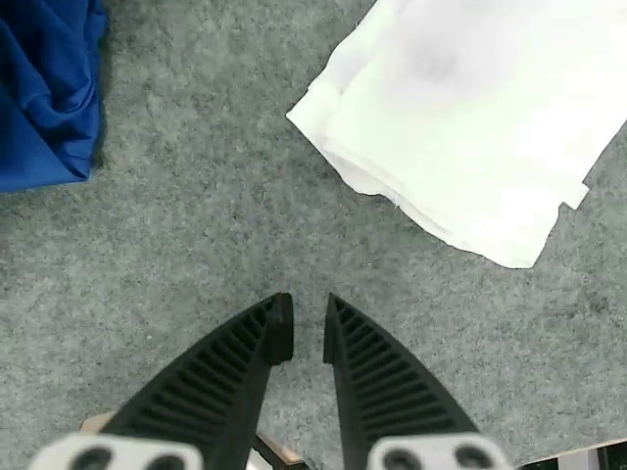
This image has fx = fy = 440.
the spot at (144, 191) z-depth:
24.4 cm.
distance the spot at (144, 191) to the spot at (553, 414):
29.5 cm.
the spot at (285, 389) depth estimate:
27.3 cm.
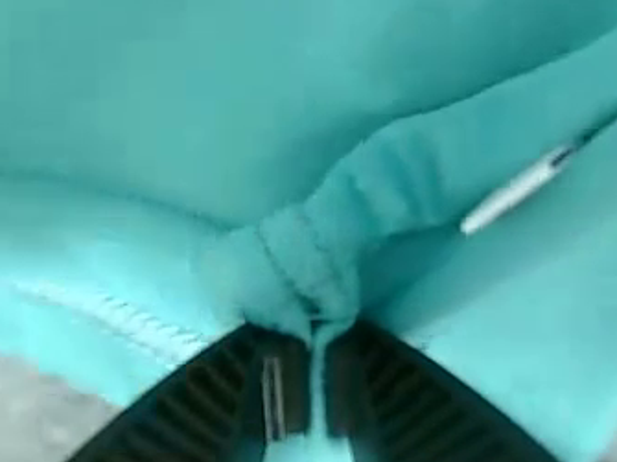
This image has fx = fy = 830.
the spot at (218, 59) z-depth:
12.5 cm.
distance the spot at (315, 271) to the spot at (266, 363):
1.8 cm.
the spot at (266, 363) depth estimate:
11.9 cm.
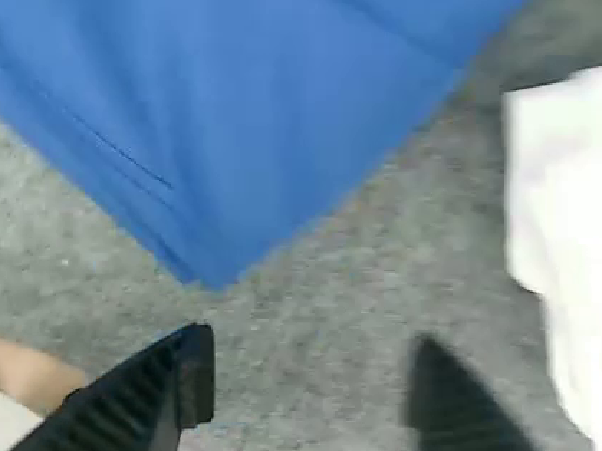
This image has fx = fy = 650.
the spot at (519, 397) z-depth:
24.7 cm.
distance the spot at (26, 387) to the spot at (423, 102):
17.9 cm.
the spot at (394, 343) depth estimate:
23.5 cm.
